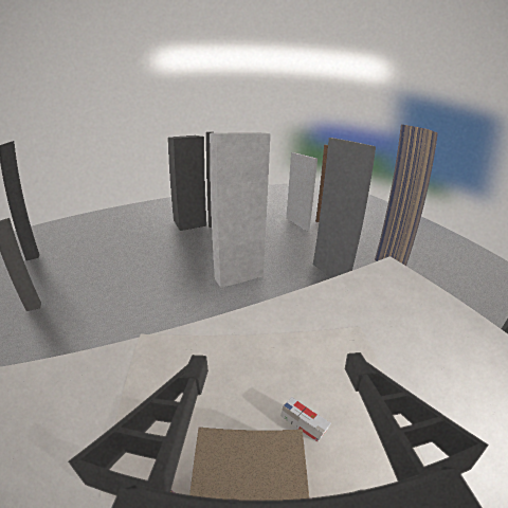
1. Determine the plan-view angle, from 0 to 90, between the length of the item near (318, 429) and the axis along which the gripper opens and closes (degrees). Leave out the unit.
43
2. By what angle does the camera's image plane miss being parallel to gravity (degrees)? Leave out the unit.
29
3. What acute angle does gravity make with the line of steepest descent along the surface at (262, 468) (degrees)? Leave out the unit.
90
